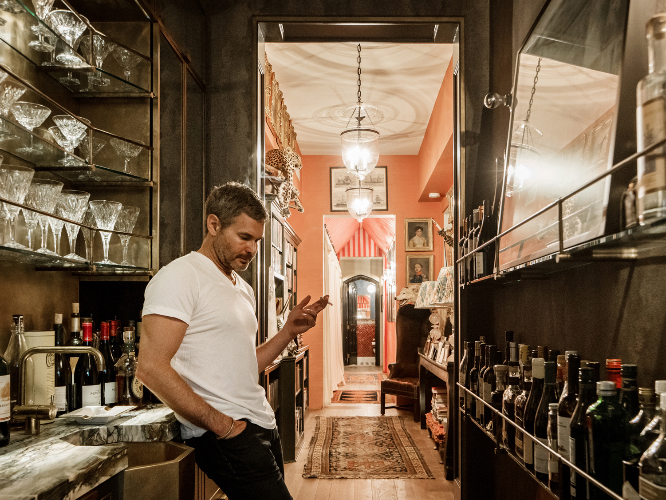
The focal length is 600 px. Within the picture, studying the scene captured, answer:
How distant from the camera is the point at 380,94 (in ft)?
21.0

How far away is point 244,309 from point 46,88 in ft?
4.56

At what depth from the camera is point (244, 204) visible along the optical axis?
2047 millimetres

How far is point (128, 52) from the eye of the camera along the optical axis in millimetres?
2715

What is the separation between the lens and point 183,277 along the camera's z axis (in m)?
1.88

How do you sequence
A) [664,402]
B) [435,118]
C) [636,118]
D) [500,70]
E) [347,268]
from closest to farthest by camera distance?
[664,402]
[636,118]
[500,70]
[435,118]
[347,268]

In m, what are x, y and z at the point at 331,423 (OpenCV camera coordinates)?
(-0.02, 1.98, 6.92)

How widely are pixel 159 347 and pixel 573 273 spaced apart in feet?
4.18

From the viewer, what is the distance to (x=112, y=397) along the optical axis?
2551 mm

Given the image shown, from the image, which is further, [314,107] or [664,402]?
[314,107]

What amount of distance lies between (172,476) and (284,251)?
4.42m

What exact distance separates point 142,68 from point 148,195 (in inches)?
22.7

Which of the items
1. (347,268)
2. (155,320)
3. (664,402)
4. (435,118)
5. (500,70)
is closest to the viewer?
(664,402)

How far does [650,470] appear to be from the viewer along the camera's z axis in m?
1.09

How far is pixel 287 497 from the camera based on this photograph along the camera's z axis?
197 centimetres

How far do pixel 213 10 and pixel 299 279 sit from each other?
544 centimetres

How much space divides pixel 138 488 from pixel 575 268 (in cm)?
149

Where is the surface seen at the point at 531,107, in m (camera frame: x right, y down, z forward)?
(0.72, -0.52, 2.17)

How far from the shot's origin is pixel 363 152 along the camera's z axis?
511cm

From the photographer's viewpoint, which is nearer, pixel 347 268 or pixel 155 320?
pixel 155 320

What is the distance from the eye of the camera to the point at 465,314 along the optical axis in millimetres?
3030

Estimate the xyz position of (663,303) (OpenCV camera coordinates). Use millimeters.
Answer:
(737, 120, 1326)
